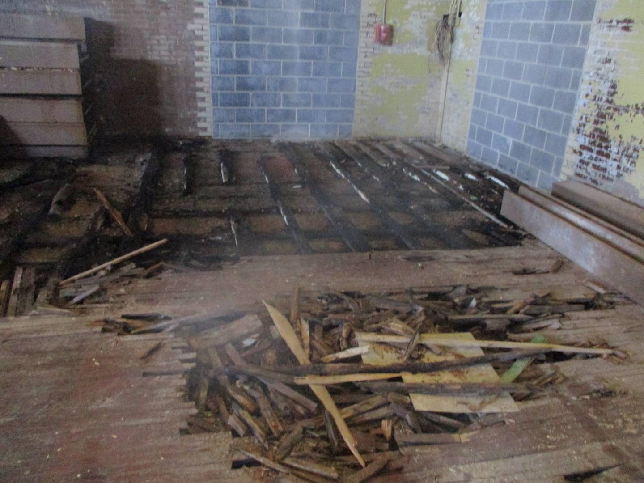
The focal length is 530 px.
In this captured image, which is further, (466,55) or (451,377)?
(466,55)

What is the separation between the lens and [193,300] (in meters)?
3.25

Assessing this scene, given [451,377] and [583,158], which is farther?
[583,158]

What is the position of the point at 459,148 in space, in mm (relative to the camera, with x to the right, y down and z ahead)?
(1981, -1337, 7652)

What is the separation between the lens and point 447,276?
3754mm

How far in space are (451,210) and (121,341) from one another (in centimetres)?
344

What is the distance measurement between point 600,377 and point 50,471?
2593mm

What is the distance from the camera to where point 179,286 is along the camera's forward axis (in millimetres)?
3406

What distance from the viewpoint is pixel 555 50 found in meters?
5.66

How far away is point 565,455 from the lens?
2.25 metres

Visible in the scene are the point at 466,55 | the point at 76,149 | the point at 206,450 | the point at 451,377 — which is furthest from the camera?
the point at 466,55

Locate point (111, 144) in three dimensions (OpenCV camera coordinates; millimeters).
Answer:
(-2802, -1286, 7059)

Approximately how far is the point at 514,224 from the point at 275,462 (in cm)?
352

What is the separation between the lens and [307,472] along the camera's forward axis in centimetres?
212

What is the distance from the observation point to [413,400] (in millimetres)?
2510

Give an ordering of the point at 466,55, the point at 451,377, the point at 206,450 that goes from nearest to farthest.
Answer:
the point at 206,450 → the point at 451,377 → the point at 466,55

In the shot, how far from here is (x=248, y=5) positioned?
7.17 m

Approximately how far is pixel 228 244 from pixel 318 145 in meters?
3.83

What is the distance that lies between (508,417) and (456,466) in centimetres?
43

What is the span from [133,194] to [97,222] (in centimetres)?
81

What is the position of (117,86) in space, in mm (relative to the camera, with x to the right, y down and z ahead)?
(-2785, -2109, 7230)

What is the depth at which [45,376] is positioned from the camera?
100 inches

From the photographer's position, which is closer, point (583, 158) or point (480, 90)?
point (583, 158)
